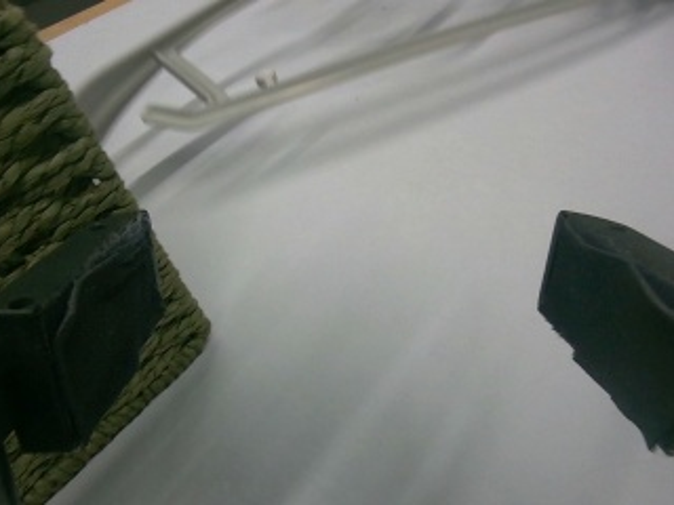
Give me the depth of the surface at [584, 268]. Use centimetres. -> About 8.4 centimetres
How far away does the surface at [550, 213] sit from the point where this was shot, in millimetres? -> About 188 millimetres
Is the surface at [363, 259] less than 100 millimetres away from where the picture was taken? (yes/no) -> No
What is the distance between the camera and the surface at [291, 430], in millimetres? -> About 138 millimetres
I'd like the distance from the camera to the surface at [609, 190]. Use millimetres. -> About 193 millimetres
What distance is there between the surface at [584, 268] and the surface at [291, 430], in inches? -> About 3.7 inches
